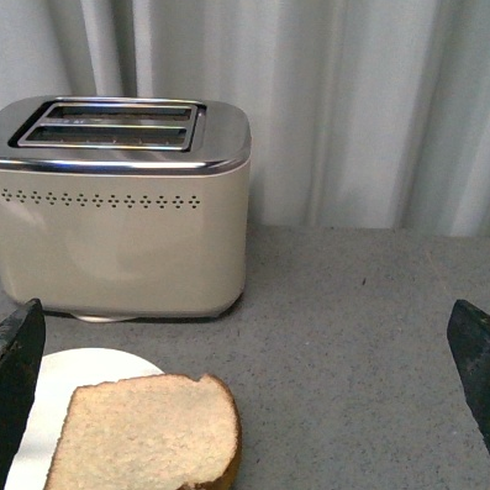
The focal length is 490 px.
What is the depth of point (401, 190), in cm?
61.2
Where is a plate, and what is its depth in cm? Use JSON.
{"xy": [75, 368], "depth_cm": 43.3}
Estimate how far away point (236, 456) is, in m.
0.333
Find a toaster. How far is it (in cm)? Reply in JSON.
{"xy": [114, 196], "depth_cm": 41.1}
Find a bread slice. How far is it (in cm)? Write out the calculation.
Position in the image: (154, 433)
Endpoints: (62, 433), (240, 433)
Span in the image = 240 - 62 = 178 px
True span ≈ 13.5 cm
Distance = focal length * true span / span in the image = 490 * 13.5 / 178 = 37.2 cm
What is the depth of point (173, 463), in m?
0.335
